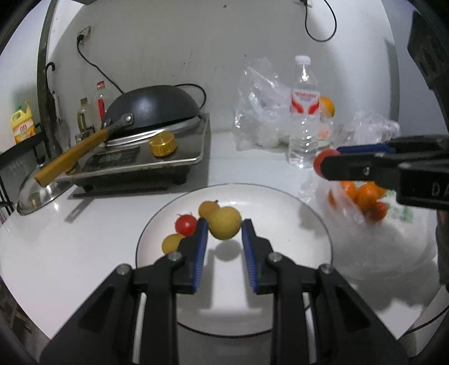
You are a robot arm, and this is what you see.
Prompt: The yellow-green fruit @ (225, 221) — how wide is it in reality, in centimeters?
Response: 2.4 centimeters

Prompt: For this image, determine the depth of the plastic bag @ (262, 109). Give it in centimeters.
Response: 36.2 centimeters

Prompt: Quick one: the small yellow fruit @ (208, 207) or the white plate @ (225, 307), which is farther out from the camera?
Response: the small yellow fruit

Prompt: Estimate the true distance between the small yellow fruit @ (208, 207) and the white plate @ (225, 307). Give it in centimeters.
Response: 10.8 centimeters

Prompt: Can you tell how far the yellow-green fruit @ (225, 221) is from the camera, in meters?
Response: 0.114 meters

